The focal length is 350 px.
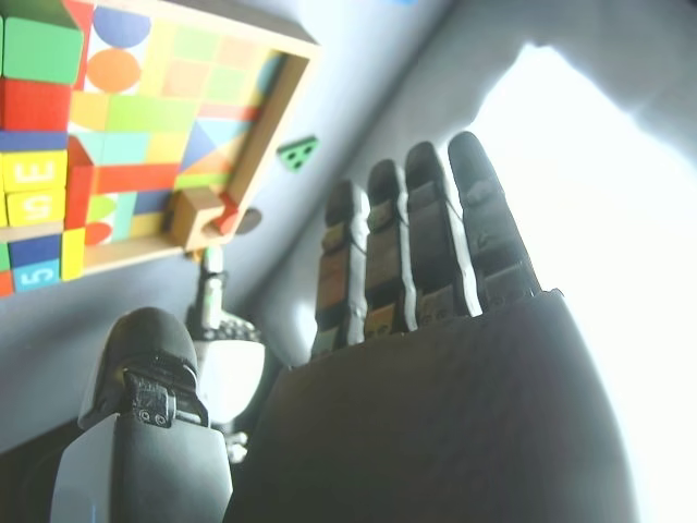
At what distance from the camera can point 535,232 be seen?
497 mm

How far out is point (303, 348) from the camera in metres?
0.744
